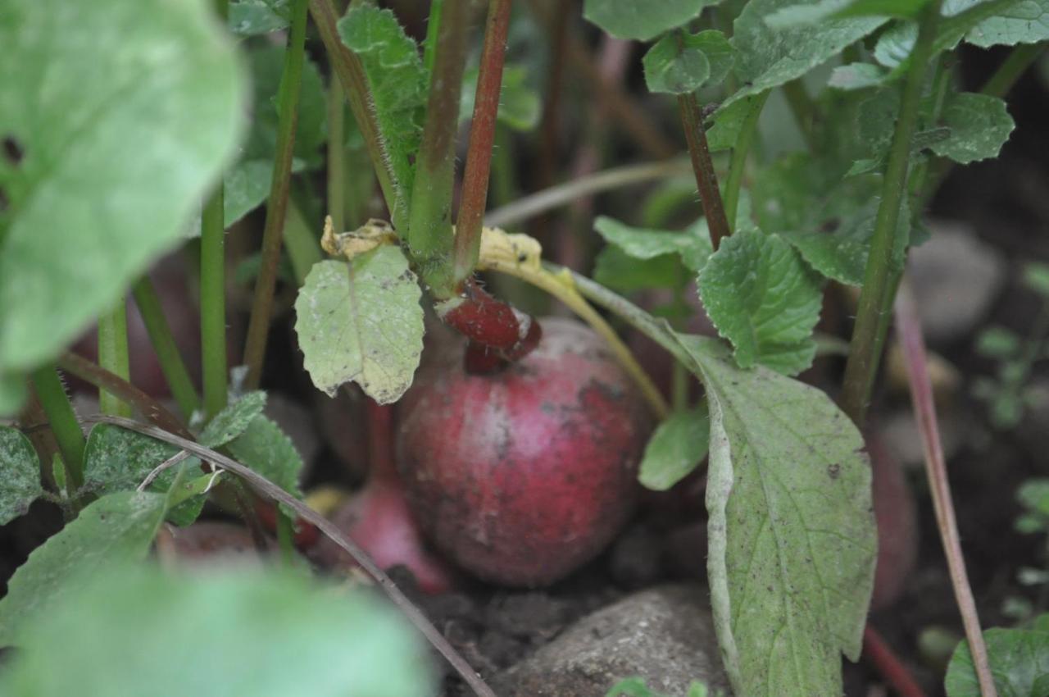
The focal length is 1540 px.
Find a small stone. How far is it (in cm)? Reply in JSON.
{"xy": [954, 280], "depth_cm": 29.0}
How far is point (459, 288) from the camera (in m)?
0.195
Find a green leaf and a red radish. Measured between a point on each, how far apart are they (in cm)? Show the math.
Green leaf: pixel (824, 214), depth ≈ 21.8 cm
Red radish: pixel (524, 457), depth ≈ 20.9 cm
Gap across the image ≈ 5.4 cm
Depth gap = 21.8 - 20.9 = 0.9 cm
Distance = √(gap across the image² + depth gap²) = √(5.4² + 0.9²) = 5.5 cm
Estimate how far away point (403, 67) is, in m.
0.186
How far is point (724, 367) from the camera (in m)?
0.200
